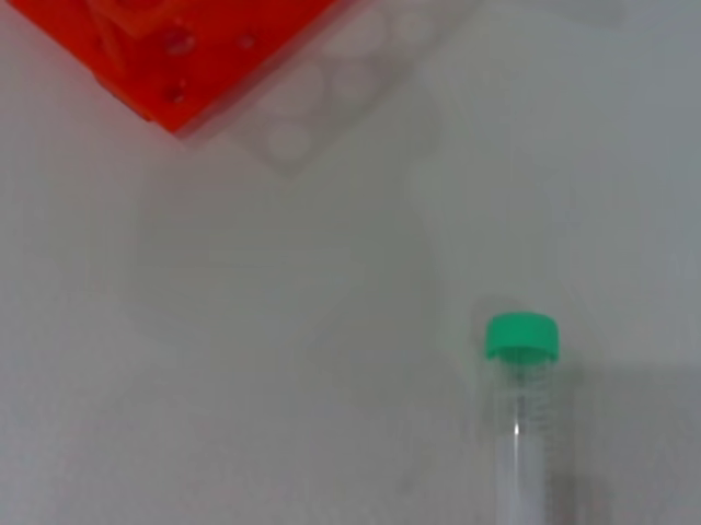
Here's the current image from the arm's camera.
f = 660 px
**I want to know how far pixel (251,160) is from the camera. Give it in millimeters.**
Pixel (251,160) sits about 265 millimeters away.

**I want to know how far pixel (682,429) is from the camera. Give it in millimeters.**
Pixel (682,429) sits about 229 millimeters away.

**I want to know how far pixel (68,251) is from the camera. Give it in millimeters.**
Pixel (68,251) sits about 244 millimeters away.

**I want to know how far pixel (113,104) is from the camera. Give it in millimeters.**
Pixel (113,104) sits about 272 millimeters away.

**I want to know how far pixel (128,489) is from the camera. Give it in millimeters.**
Pixel (128,489) sits about 210 millimeters away.

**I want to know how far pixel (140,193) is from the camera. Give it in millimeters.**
Pixel (140,193) sits about 256 millimeters away.

